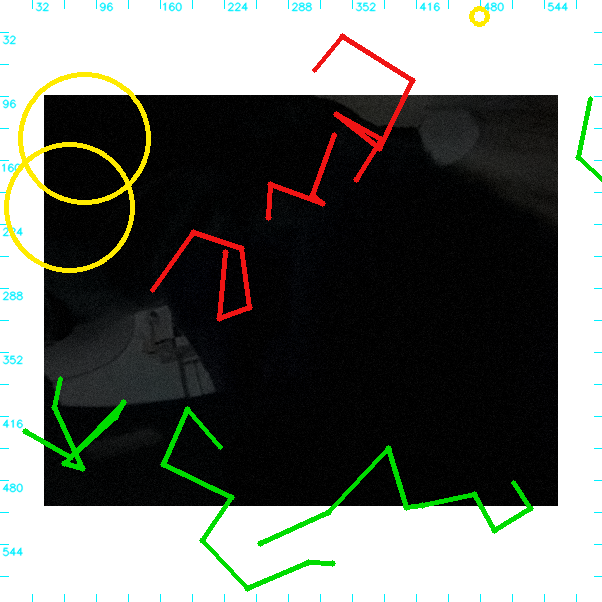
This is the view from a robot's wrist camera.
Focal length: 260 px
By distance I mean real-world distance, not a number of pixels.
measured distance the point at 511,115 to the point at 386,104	0.39 m
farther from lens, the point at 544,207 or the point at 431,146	The point at 431,146
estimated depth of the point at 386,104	0.57 m
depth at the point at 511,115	0.29 m
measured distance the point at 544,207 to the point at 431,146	0.26 m
